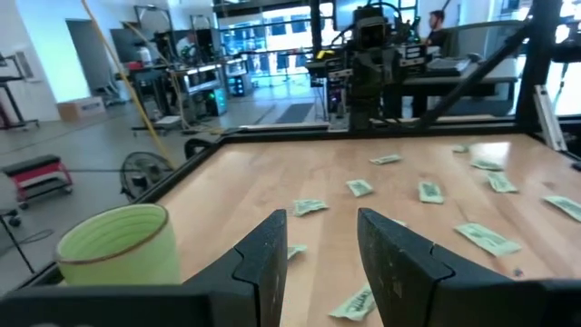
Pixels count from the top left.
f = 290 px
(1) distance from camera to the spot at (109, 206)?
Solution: 2450 mm
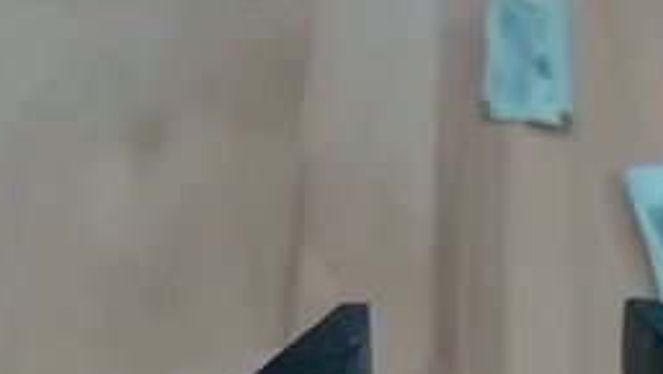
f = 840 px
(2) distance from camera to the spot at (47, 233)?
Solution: 281 mm
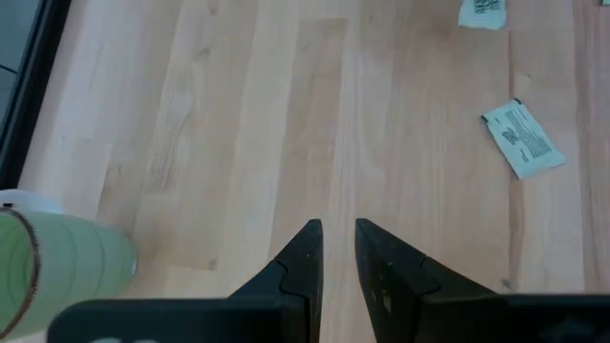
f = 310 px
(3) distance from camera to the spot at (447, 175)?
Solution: 248 mm
